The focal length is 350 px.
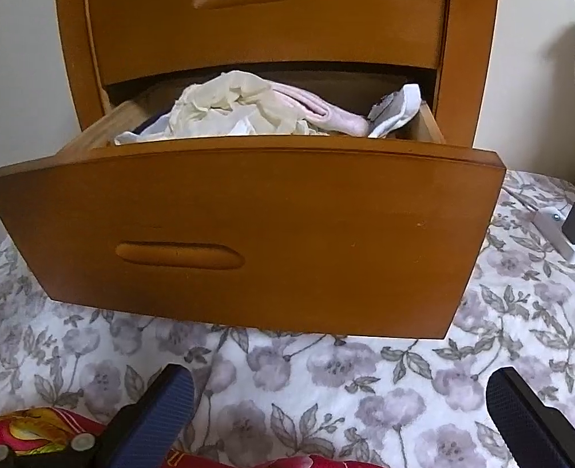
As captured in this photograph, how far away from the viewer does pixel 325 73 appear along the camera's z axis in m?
0.410

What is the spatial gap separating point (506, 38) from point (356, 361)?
65.1 centimetres

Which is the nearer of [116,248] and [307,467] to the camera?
[307,467]

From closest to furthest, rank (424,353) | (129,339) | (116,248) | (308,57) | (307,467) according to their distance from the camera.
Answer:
(307,467)
(116,248)
(308,57)
(424,353)
(129,339)

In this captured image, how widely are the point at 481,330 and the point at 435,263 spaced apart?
0.247 metres

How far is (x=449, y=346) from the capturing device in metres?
0.356

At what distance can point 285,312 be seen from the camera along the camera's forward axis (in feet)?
0.796

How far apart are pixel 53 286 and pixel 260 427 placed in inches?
9.67

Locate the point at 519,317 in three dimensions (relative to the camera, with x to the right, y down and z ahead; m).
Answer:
(0.295, 0.103, 0.369)

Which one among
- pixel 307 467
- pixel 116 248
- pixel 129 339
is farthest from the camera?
pixel 129 339

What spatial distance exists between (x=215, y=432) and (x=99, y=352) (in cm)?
19.6

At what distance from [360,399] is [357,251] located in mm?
203

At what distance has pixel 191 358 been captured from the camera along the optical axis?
37.7cm

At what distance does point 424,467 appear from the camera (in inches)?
10.08

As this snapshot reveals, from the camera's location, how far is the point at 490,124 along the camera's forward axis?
0.630 meters

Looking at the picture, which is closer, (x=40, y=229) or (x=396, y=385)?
(x=40, y=229)

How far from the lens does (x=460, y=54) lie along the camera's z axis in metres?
0.268

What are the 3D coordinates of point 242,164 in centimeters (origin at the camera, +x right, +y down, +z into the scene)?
(-2.3, -3.5, 17.4)

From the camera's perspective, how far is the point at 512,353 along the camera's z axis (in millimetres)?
332

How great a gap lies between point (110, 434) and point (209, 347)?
12.88 inches

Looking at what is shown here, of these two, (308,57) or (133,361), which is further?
(133,361)

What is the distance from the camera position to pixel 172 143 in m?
0.181

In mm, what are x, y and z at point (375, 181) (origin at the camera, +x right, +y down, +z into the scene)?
(42, -26, 166)
